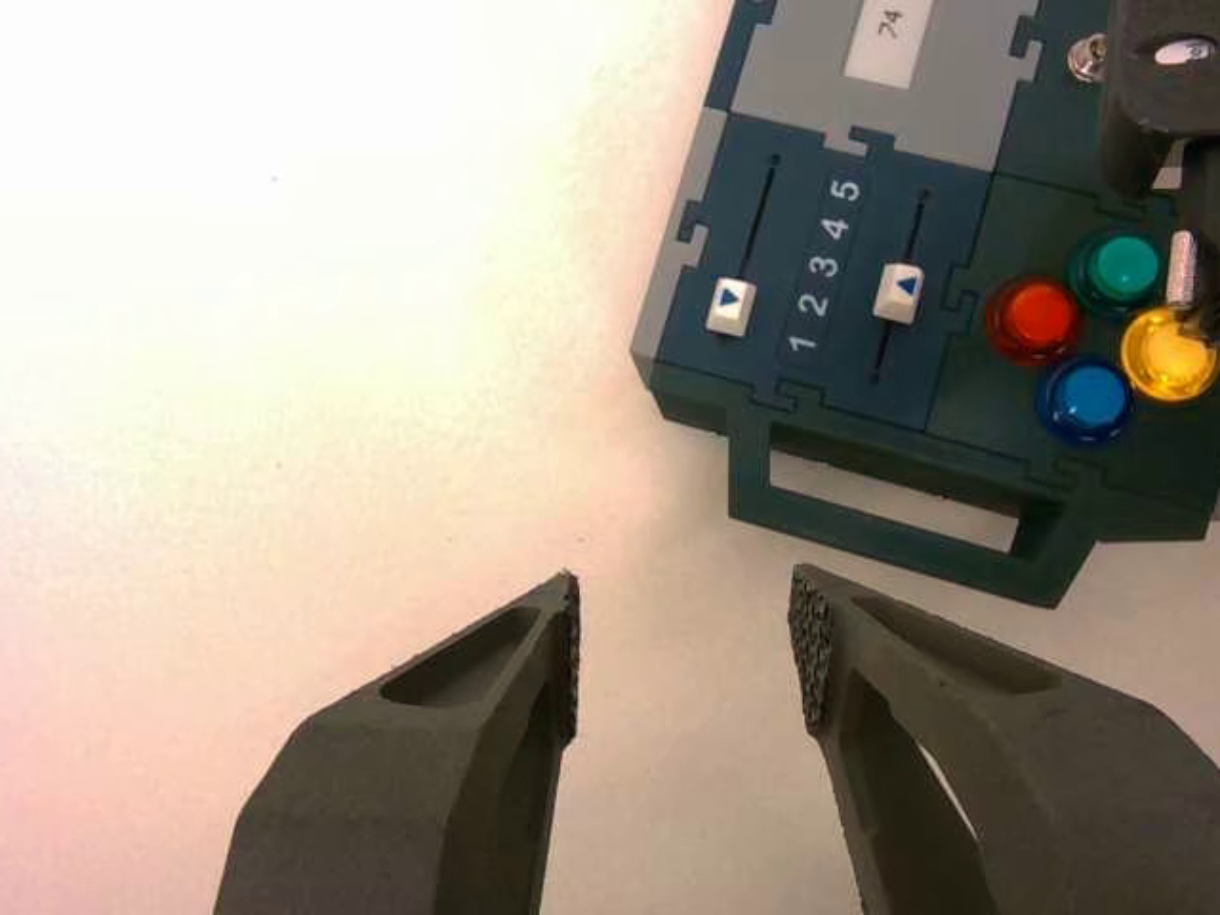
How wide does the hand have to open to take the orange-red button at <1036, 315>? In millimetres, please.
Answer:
32 mm
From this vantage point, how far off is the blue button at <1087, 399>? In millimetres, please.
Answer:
275 mm
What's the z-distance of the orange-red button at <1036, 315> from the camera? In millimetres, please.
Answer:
279 mm
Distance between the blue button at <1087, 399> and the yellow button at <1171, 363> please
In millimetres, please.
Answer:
30 mm
